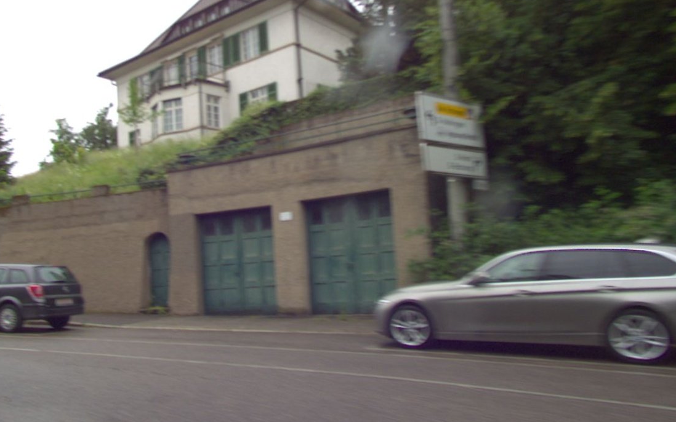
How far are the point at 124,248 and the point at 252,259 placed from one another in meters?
4.15

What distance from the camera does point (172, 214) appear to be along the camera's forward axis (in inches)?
653

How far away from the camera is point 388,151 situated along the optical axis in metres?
14.4

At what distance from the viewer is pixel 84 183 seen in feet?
71.2

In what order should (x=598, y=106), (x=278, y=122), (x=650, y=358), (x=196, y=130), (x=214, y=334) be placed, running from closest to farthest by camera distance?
(x=650, y=358)
(x=214, y=334)
(x=598, y=106)
(x=278, y=122)
(x=196, y=130)

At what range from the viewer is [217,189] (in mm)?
16189

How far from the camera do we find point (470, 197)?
45.0 feet

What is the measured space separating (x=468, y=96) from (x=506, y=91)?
1.63 meters

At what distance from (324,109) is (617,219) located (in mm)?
13439

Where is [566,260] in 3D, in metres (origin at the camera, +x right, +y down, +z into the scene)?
(2.81, 0.62, 8.36)

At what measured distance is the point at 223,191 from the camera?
16.2 metres

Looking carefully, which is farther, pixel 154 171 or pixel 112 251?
pixel 154 171

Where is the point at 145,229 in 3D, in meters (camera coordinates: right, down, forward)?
(-5.58, 0.52, 17.16)

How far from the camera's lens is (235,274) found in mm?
16169

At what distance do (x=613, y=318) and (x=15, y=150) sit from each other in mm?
24818

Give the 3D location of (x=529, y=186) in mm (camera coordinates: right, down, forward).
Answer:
(4069, -508, 14385)

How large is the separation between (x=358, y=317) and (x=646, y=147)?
251 inches

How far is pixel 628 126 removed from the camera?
44.4ft

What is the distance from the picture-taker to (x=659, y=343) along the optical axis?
26.0 ft

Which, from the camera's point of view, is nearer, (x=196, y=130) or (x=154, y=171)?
(x=154, y=171)

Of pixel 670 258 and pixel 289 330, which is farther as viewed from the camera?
pixel 289 330

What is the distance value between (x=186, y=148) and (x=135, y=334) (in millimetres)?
9729

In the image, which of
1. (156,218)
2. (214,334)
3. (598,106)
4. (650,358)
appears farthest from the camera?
(156,218)
